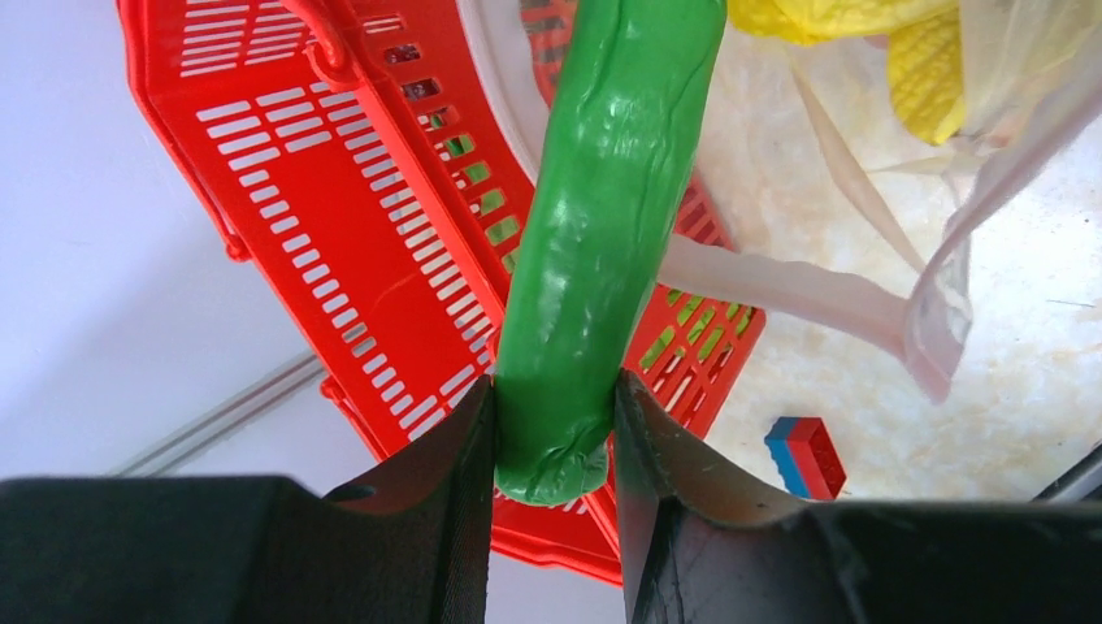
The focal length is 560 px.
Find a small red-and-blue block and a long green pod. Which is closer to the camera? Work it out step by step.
Small red-and-blue block: at (797, 441), depth ~ 45.7 cm
Long green pod: at (645, 46), depth ~ 11.5 cm
Compare the depths: 11.5 < 45.7
Answer: long green pod
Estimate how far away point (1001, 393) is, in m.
0.36
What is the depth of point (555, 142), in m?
0.12
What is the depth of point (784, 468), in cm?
48.0
